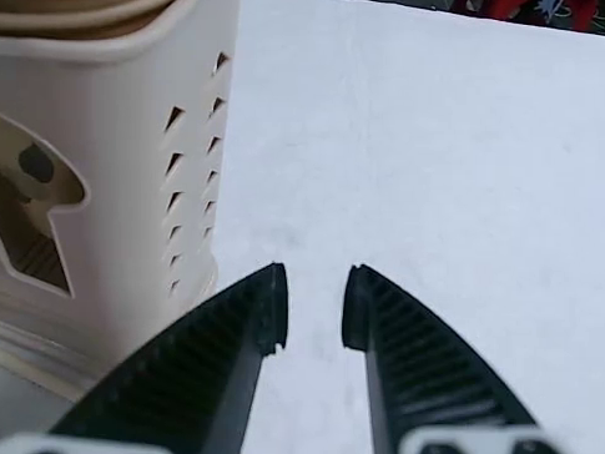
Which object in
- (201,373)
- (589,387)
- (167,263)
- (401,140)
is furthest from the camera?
(401,140)

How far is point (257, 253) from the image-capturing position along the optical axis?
0.276 meters

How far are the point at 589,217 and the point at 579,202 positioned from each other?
1.1 centimetres

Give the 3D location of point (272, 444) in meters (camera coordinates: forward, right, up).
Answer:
(0.223, -0.011, -0.084)

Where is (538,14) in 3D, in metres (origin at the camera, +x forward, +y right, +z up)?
(1.280, 0.552, 0.498)

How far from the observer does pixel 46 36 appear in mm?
108

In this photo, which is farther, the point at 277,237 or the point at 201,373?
the point at 277,237

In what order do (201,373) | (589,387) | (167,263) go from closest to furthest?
(201,373)
(167,263)
(589,387)

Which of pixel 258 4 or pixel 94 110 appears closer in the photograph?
pixel 94 110

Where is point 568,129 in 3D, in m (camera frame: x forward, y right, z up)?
(0.378, 0.182, 0.067)

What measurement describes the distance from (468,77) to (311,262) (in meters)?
0.206

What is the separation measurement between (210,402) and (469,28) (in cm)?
41.9

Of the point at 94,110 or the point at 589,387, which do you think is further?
the point at 589,387

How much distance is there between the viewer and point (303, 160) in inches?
12.59

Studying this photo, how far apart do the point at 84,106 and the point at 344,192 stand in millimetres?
205

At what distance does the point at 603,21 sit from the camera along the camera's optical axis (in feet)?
6.303

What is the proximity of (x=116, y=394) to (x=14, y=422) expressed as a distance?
0.146m

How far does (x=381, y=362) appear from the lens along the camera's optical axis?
100 millimetres

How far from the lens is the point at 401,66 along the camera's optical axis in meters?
0.391

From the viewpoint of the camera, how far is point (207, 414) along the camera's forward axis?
8.9 centimetres

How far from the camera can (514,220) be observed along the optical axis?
317mm

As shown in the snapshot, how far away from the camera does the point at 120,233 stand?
15.6cm

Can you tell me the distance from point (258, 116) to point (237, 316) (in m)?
0.235
